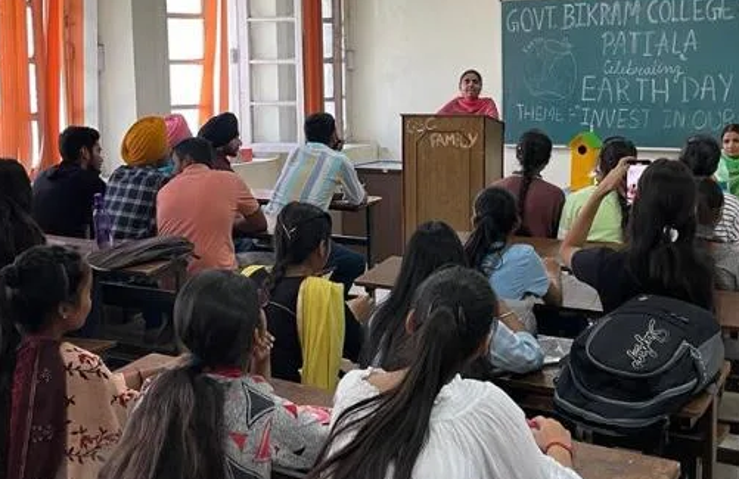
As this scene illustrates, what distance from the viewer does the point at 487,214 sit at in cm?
326

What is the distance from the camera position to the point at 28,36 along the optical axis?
5786 mm

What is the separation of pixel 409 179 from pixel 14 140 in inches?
84.3

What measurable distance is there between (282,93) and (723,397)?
13.9 feet

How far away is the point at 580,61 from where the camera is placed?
7.55 metres

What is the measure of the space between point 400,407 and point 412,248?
3.47ft

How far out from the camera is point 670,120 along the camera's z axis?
24.0 ft

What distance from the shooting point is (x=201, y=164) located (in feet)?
15.2

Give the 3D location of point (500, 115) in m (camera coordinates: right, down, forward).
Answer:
(0.94, -0.88, 7.92)

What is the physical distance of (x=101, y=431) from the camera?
6.88 feet

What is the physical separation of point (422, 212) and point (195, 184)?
196 cm

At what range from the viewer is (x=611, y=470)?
7.08 feet

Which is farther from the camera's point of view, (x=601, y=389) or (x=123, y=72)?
(x=123, y=72)

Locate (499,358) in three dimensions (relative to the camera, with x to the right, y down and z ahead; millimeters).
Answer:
(333, 307, 2841)

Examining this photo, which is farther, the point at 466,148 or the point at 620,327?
the point at 466,148

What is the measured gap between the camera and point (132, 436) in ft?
5.90

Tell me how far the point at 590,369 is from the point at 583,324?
53.0 inches

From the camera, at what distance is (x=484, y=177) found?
5995 mm

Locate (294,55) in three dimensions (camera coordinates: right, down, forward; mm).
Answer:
(-524, -1282, 7694)

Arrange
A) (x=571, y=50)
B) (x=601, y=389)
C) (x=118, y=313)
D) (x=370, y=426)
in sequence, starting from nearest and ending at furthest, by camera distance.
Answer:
(x=370, y=426) → (x=601, y=389) → (x=118, y=313) → (x=571, y=50)

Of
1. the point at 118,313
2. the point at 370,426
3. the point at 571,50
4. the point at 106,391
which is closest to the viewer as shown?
the point at 370,426

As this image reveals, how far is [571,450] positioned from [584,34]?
570 cm

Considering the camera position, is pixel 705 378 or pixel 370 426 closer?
pixel 370 426
